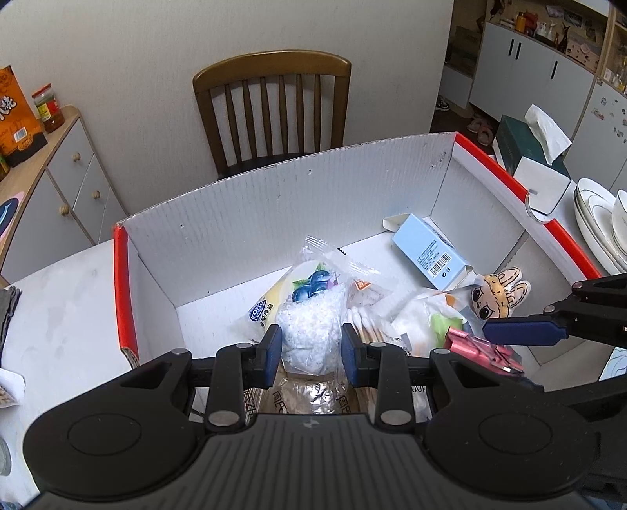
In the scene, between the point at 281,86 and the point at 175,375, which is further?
the point at 281,86

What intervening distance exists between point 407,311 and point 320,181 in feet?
0.370

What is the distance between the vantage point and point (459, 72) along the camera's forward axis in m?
1.901

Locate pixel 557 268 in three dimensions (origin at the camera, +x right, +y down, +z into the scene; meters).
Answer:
(0.185, 0.005, 0.161)

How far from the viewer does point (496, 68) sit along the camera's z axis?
1.540 meters

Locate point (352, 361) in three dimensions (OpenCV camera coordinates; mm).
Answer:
(17, 40, 111)

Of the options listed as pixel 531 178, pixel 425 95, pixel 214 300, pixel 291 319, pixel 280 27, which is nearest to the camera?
pixel 291 319

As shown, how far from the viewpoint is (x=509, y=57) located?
1371 millimetres

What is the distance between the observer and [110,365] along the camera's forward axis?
0.202 metres

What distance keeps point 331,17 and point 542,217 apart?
2.609 ft

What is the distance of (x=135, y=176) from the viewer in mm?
832

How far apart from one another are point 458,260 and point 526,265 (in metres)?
0.063

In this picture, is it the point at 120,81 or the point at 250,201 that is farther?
the point at 120,81

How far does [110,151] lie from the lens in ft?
2.368

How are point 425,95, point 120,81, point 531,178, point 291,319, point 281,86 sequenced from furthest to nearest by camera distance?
point 425,95
point 281,86
point 120,81
point 531,178
point 291,319

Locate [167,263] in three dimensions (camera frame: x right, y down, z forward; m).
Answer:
(-0.103, 0.002, 0.196)

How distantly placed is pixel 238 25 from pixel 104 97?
43.1cm

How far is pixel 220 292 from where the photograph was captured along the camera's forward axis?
9.71 inches

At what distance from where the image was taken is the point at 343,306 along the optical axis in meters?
0.167

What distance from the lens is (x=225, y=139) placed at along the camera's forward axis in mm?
864

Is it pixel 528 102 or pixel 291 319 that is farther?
pixel 528 102

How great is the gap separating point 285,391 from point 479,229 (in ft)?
0.700

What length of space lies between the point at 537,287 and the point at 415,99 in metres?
1.074
